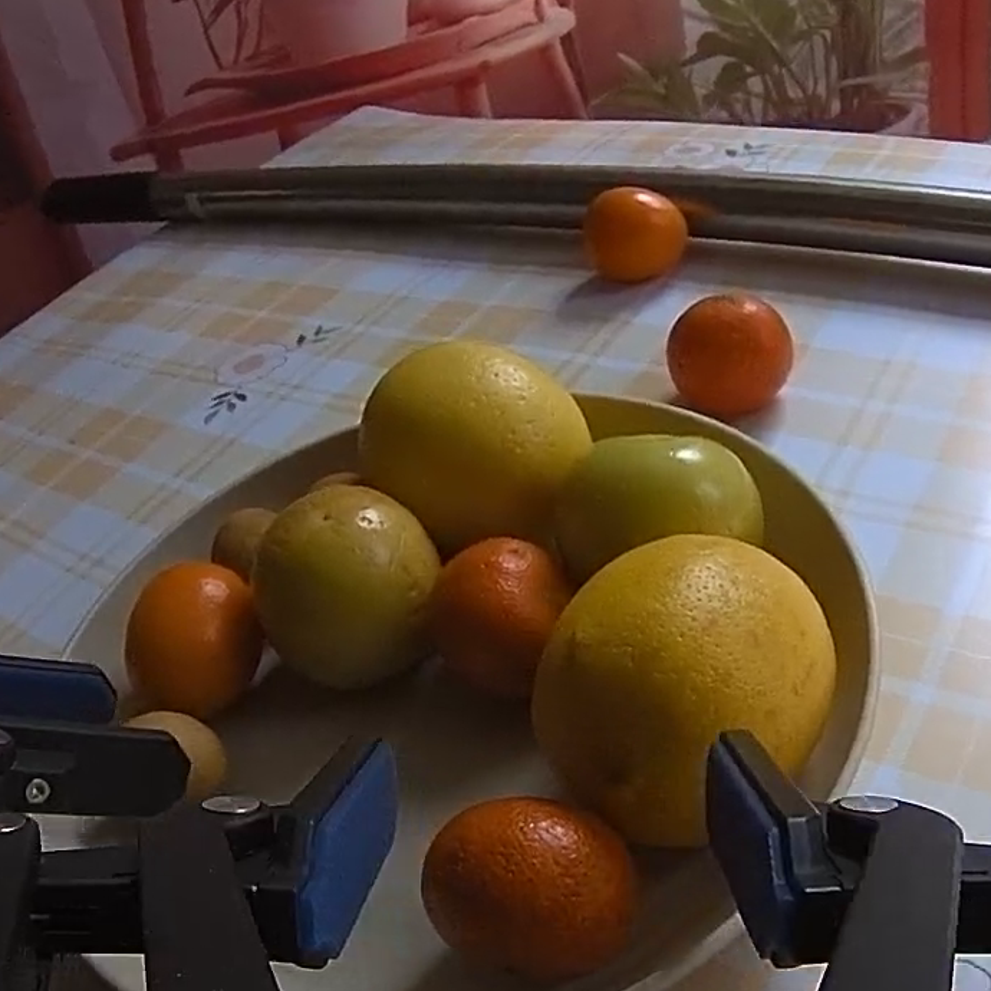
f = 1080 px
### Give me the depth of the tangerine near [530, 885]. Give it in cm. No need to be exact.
17 cm.

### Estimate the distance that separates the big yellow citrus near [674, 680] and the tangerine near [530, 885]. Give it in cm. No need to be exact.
4 cm.

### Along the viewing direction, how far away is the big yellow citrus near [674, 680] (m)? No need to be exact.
0.18 m.

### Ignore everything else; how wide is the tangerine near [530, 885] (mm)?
38 mm.

